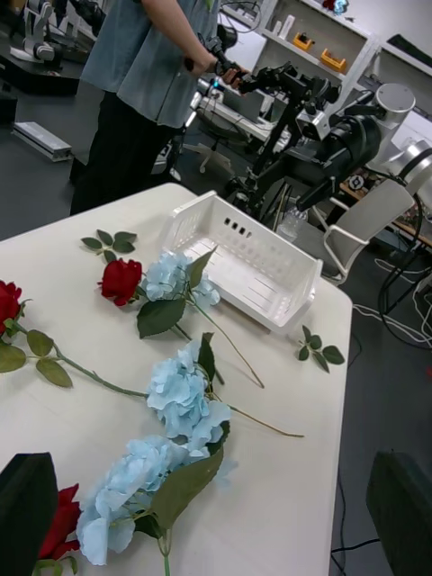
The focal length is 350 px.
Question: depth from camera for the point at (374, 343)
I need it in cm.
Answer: approximately 262.6 centimetres

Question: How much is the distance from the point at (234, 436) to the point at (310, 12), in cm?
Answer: approximately 586.4 centimetres

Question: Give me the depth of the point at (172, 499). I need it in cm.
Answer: approximately 34.8 centimetres

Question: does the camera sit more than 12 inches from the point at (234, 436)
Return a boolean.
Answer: true

